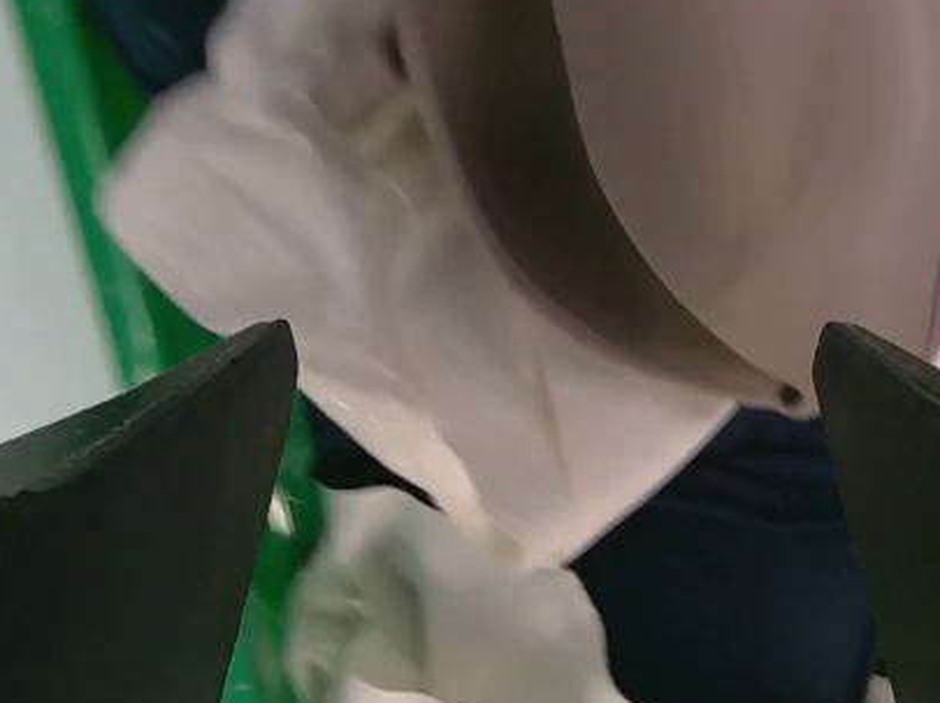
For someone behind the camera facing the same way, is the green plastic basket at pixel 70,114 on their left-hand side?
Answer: Yes.
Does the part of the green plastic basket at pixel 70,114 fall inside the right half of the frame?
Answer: No.
